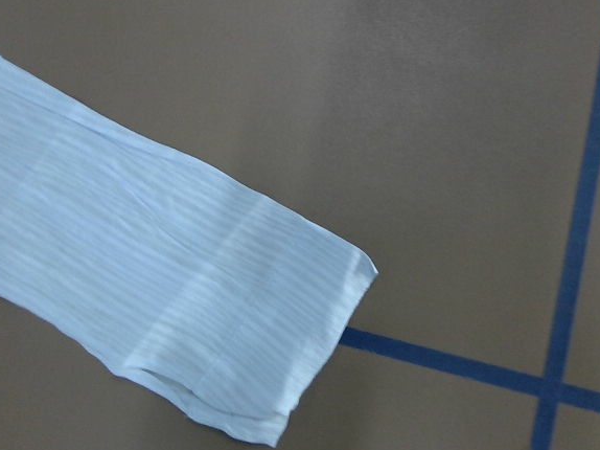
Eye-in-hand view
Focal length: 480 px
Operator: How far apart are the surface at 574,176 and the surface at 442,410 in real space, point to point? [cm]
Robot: roughly 14.4 centimetres
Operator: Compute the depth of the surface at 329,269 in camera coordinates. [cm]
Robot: roughly 26.3 centimetres
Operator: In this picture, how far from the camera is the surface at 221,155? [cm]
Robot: roughly 27.5 centimetres
